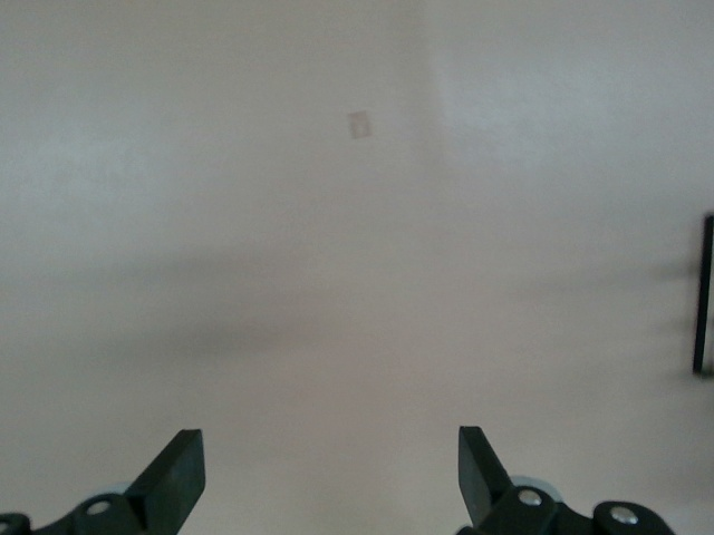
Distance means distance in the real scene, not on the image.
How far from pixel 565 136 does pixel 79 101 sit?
0.583 m

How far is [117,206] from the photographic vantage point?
0.532m

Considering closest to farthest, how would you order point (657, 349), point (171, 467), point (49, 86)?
point (171, 467) < point (49, 86) < point (657, 349)

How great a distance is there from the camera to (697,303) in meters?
0.574

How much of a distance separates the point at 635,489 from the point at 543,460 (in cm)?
15.0

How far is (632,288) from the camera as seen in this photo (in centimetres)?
56.8

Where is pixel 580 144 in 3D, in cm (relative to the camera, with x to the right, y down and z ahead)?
(27.1, -15.8, 52.8)

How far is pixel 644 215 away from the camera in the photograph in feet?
1.797

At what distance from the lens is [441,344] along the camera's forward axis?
57.9 cm

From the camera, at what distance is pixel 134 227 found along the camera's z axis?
53.8 centimetres

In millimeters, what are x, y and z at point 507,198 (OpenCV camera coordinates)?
(183, -92, 540)

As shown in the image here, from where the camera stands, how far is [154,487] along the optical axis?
114 mm

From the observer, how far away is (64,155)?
0.518 metres

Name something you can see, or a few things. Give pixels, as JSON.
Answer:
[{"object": "black holder", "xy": [704, 297]}]

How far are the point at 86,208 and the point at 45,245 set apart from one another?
0.074 m

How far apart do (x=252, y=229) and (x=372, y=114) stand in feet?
0.664

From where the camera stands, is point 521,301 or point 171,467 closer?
point 171,467

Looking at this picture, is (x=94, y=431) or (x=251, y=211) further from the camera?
(x=94, y=431)
